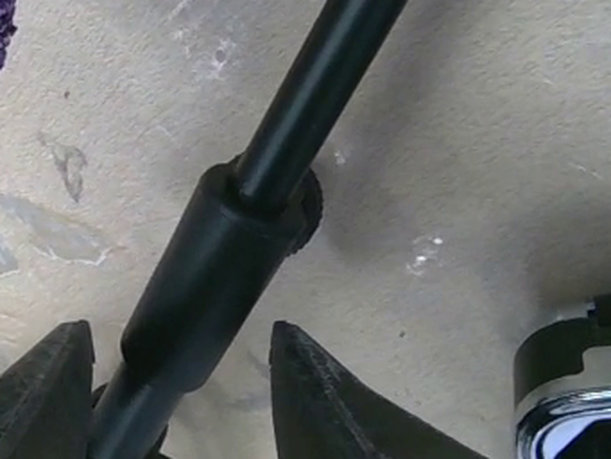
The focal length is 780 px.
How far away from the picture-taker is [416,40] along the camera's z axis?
14.0 cm

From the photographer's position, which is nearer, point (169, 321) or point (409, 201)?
point (169, 321)

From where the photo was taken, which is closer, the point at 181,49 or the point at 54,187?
the point at 181,49

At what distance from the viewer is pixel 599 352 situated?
0.440 feet

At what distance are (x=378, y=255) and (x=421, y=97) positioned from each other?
0.036m

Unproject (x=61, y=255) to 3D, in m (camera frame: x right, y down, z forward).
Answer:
(-0.059, 0.006, 0.183)

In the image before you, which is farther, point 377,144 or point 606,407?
point 377,144

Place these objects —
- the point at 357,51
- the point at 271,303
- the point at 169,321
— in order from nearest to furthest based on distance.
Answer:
the point at 357,51
the point at 169,321
the point at 271,303

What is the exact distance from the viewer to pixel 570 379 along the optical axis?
0.131 metres

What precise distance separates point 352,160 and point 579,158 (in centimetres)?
4.0

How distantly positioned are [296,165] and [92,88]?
59 millimetres

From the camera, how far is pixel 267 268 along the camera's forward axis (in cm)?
13.0

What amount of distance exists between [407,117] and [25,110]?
8.0 centimetres

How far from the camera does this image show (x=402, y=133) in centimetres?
15.0

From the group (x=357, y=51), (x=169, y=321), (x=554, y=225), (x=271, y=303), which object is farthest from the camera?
(x=271, y=303)

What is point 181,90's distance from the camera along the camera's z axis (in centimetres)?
15.3

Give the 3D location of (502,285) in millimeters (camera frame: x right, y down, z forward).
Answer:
(38, 11, 163)

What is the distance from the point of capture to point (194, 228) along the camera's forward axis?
127 millimetres

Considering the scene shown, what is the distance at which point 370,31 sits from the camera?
11.0 cm

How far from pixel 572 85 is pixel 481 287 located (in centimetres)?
4.5

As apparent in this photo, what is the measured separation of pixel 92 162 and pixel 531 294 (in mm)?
95

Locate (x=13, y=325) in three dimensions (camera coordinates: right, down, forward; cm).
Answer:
(-7.8, 2.6, 19.9)

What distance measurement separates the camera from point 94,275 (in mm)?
184
